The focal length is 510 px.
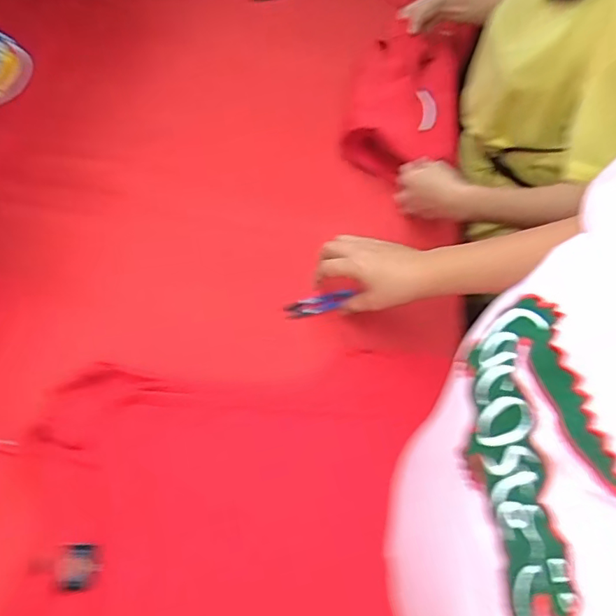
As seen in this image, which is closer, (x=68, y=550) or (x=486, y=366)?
(x=486, y=366)

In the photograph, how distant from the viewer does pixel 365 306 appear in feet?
2.071

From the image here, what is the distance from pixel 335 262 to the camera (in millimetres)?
634

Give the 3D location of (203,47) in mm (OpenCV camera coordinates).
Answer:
(-217, -542, 1071)

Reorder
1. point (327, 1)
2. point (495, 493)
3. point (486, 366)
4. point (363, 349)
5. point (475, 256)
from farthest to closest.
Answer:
point (327, 1) > point (363, 349) > point (475, 256) > point (486, 366) > point (495, 493)

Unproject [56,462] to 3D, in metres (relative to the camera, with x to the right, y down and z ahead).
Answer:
(-0.259, 0.159, 0.535)

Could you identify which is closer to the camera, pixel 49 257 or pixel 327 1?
pixel 49 257

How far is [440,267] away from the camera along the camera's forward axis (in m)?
0.579

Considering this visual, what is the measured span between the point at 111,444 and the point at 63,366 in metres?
0.107

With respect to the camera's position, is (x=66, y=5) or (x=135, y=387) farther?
(x=66, y=5)

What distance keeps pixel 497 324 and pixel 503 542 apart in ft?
0.403

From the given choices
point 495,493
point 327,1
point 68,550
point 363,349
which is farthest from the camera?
point 327,1

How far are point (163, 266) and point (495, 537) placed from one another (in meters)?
0.585

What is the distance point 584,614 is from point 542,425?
7.9 centimetres

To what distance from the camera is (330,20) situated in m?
1.186

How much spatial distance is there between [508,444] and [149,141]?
2.537 ft

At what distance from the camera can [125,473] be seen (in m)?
0.550

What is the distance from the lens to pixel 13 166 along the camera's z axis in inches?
29.51

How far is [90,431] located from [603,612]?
1.638ft

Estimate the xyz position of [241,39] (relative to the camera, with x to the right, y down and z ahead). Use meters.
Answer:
(-0.143, -0.579, 1.107)

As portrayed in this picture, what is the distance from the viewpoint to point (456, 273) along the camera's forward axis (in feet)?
1.889

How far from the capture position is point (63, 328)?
634 millimetres

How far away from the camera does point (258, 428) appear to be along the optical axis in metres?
0.603
